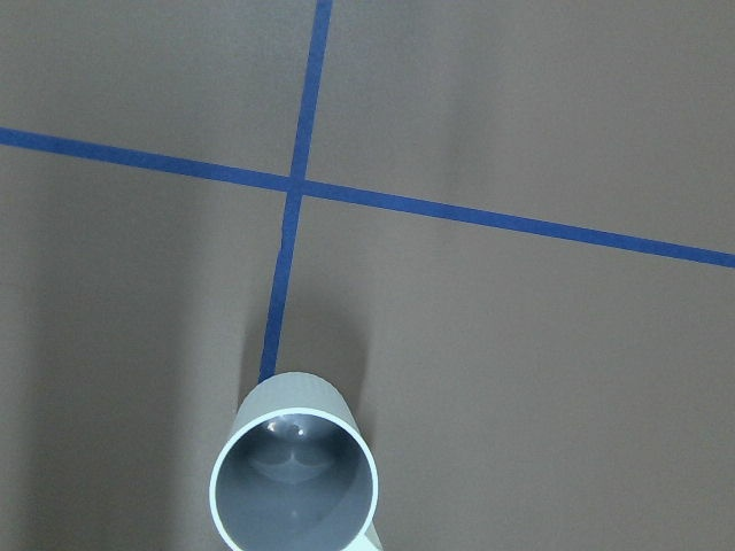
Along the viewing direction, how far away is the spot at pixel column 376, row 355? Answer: 0.36 m.
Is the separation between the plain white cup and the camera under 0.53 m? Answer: Yep.
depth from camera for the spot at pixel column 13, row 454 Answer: 0.32 m.
